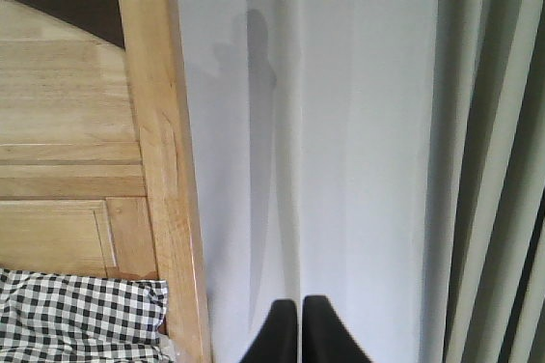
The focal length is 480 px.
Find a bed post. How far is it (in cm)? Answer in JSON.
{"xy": [149, 21], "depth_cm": 62.6}
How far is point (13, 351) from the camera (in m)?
0.678
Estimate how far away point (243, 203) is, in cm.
86.9
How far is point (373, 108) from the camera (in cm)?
79.1
